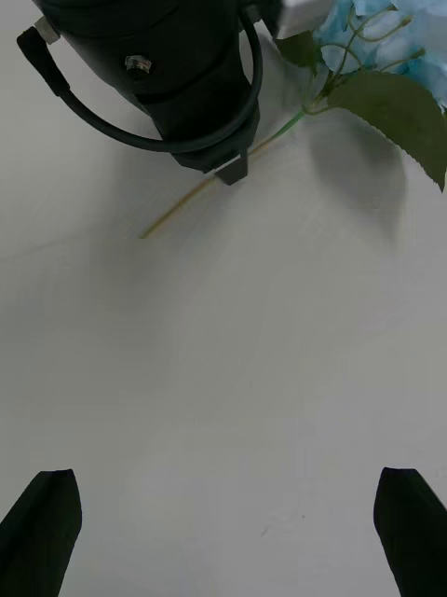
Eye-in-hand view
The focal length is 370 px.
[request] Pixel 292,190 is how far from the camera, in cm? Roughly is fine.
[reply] Close to 31cm.
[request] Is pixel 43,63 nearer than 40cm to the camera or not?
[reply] Yes
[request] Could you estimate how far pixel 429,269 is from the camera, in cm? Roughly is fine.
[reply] 30cm from the camera.
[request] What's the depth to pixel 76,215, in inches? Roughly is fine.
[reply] The depth is 13in.
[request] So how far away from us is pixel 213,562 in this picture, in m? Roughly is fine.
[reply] About 0.30m.
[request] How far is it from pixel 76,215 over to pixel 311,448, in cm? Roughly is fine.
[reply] About 29cm apart.
